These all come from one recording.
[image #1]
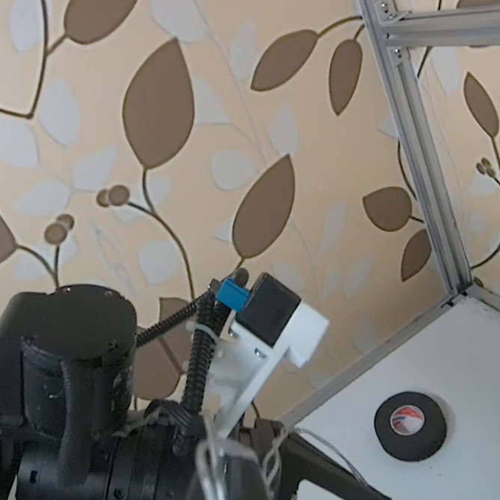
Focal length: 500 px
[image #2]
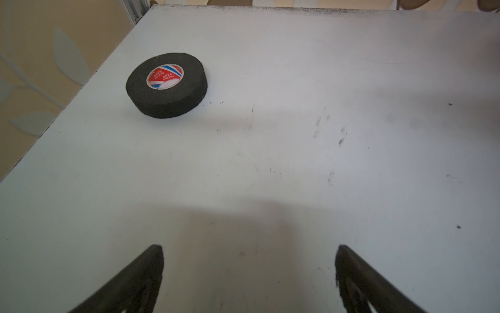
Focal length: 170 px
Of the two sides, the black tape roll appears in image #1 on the right.
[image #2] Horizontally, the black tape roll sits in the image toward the left.
